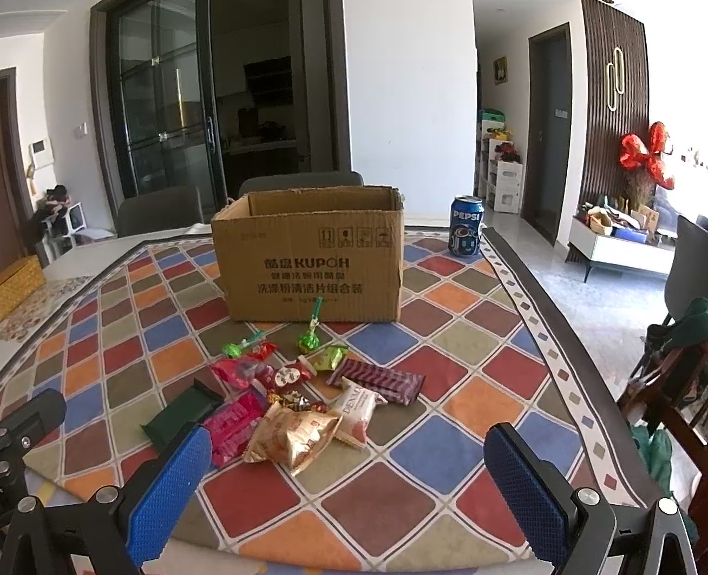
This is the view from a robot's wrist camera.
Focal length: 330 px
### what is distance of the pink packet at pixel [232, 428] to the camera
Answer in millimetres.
around 272 millimeters

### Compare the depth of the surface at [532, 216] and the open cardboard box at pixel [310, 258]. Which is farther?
the surface at [532, 216]

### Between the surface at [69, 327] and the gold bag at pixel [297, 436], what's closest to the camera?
the gold bag at pixel [297, 436]

